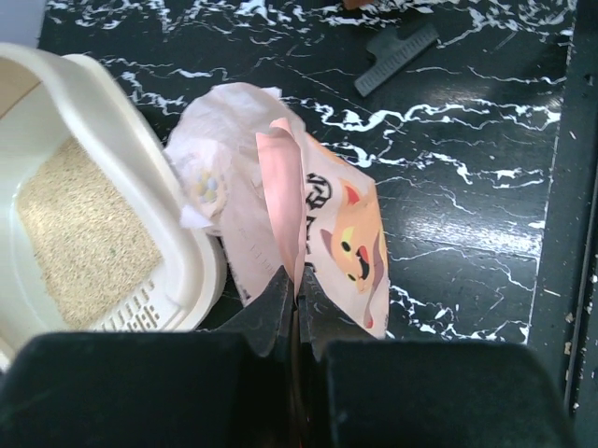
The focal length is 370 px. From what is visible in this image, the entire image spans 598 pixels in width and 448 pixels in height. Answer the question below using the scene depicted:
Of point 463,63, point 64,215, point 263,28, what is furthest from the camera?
point 64,215

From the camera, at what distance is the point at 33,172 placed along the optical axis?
1.672 ft

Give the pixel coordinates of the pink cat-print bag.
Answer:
(341, 243)

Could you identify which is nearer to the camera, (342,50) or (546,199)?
(546,199)

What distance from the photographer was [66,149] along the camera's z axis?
0.497 m

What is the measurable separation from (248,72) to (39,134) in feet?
0.961

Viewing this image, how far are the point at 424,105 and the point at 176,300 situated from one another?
31.5 centimetres

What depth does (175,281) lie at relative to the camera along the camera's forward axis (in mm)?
329

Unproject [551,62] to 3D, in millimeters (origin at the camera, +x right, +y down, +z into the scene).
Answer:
(245, -161, 351)

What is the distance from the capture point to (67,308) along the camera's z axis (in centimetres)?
46.9

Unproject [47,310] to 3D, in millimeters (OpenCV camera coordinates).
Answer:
(-325, 107, 463)

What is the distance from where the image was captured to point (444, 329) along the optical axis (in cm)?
35.6

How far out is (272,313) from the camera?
9.2 cm

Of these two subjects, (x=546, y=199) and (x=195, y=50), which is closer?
(x=546, y=199)

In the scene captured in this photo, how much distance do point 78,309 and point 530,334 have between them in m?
0.519

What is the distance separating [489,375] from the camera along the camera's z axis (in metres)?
0.032

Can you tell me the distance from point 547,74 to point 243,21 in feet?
1.131

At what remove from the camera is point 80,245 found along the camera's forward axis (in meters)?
0.467
